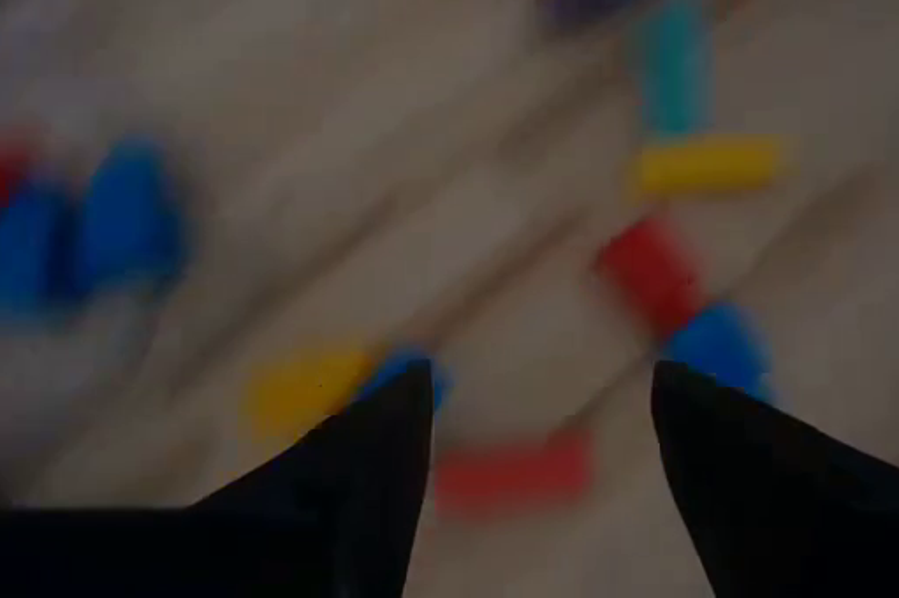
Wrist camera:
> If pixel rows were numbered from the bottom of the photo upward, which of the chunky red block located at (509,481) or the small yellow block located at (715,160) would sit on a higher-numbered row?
the small yellow block
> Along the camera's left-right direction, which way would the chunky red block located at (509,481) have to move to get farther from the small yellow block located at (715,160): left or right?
left
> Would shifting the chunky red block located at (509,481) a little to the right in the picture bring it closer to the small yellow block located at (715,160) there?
yes
